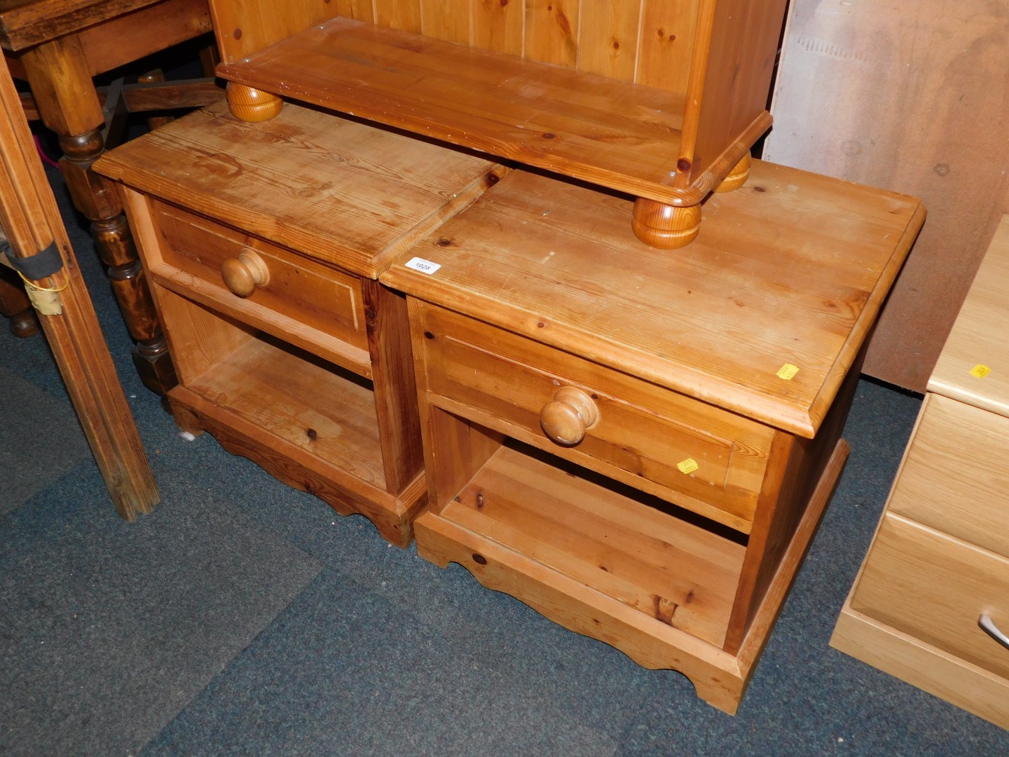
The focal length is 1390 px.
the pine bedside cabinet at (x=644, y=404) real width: 56 centimetres.
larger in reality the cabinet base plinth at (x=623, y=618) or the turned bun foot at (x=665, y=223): The cabinet base plinth.
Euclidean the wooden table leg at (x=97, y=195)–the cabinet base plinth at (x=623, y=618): 90 centimetres.
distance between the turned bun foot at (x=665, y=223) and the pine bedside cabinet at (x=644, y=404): 21 centimetres.
